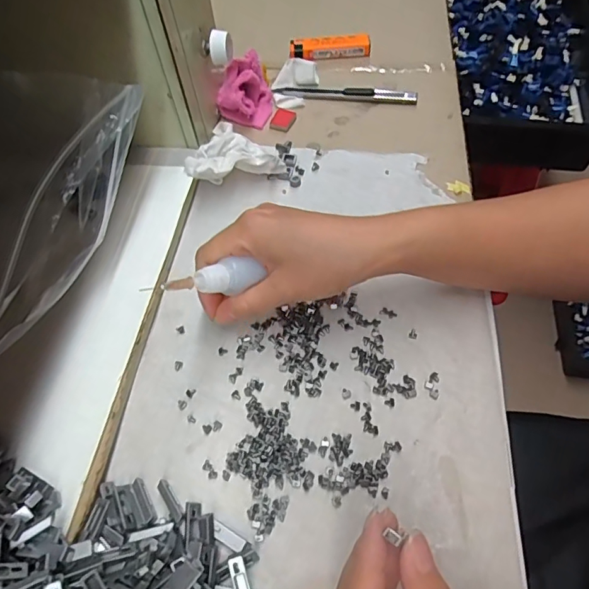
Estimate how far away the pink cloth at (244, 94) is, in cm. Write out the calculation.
Endpoints: (252, 48), (252, 128)
Real size ≈ 7.1 cm
Size in the image = 128 − 48 = 80 px
Focal length ≈ 480 px
Distance = focal length × real size ÷ size in the image = 480 × 7.1 ÷ 80 = 42.6 cm
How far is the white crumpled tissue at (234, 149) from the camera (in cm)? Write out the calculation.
Endpoints: (184, 169), (278, 152)
Real size ≈ 7.8 cm
Size in the image = √((278 − 184)² + (169 − 152)²) = 96 px
Distance = focal length × real size ÷ size in the image = 480 × 7.8 ÷ 96 = 39.0 cm
